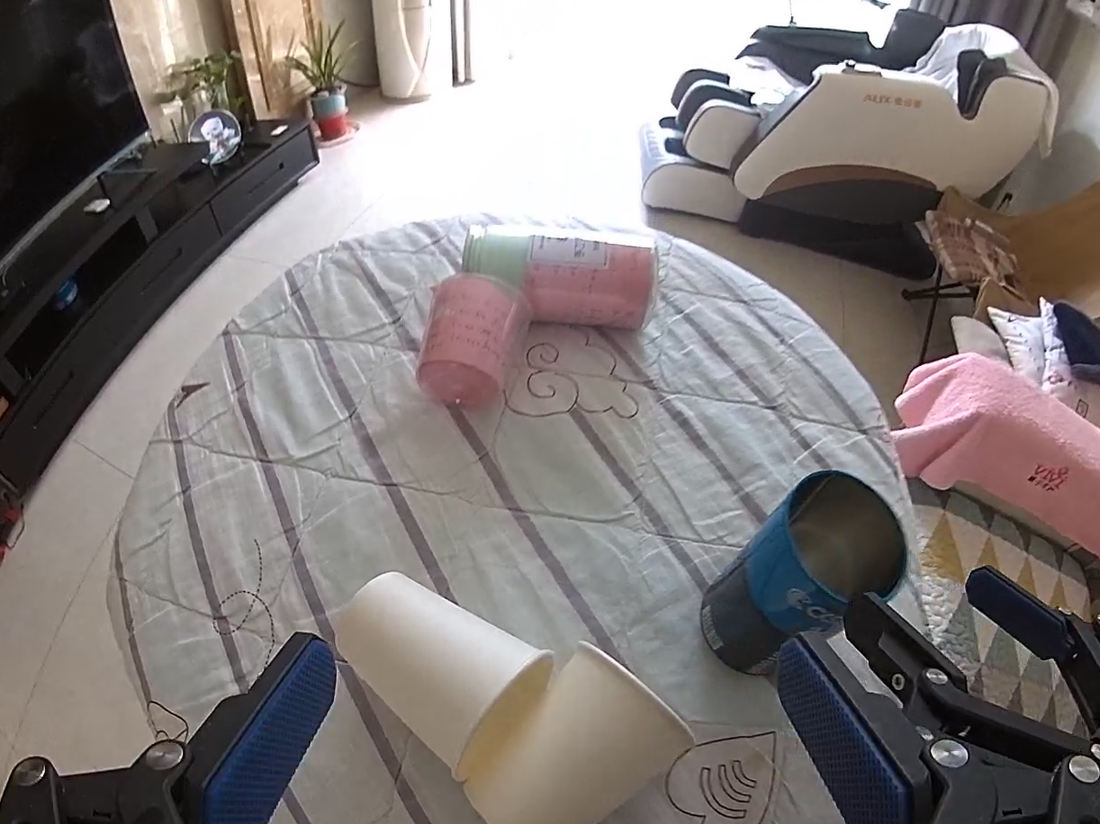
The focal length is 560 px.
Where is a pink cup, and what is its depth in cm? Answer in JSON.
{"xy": [476, 316], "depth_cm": 32.7}
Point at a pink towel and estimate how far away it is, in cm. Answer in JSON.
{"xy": [981, 425], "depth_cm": 61.5}
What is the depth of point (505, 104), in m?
2.096
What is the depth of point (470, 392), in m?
0.341
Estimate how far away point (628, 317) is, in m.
0.370
